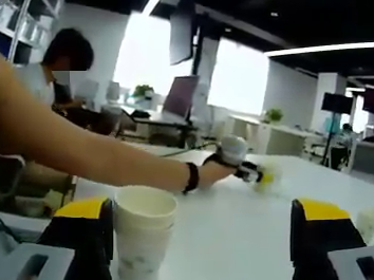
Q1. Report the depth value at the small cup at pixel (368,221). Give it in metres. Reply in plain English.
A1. Relative to the camera, the small cup at pixel (368,221) sits at a depth of 0.31 m.

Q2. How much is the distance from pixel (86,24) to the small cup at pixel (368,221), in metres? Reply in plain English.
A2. Measured in 3D, the distance from pixel (86,24) to the small cup at pixel (368,221) is 5.53 m.

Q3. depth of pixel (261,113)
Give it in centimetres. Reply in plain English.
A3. Pixel (261,113) sits 618 cm from the camera.

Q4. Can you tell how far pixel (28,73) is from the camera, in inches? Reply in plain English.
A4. The camera is separated from pixel (28,73) by 33 in.

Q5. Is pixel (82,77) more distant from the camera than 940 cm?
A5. no

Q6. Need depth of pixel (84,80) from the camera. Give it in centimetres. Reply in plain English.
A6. The depth of pixel (84,80) is 433 cm.

